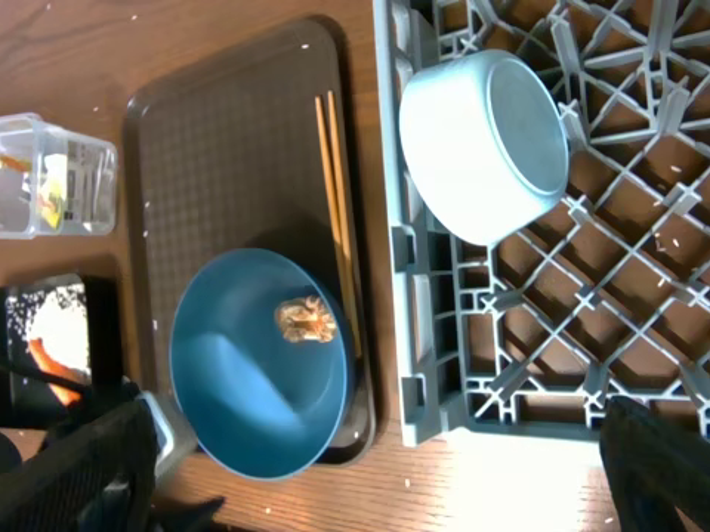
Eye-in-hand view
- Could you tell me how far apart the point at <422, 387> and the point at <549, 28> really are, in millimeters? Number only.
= 268
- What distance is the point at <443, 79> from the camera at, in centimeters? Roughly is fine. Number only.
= 25
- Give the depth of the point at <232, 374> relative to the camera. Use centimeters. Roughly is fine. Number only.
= 49
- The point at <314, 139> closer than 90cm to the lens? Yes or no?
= yes
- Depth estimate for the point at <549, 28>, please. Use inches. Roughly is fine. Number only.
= 13
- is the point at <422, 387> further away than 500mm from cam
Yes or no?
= no
